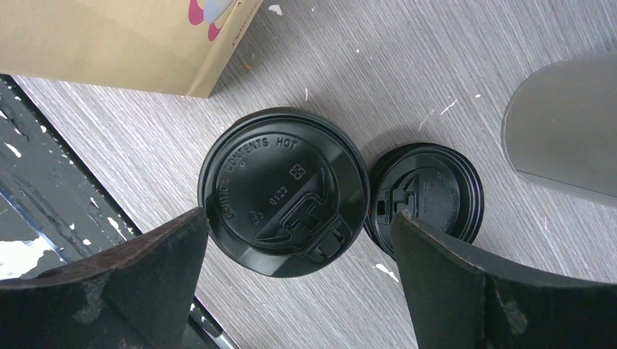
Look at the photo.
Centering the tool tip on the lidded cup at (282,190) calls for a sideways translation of 0.8 centimetres left.
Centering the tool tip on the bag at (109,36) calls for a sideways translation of 5.1 centimetres left.
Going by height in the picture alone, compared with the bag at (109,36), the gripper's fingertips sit lower.
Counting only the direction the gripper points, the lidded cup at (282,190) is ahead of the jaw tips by 1.2 centimetres.
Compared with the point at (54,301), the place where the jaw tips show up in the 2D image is higher.
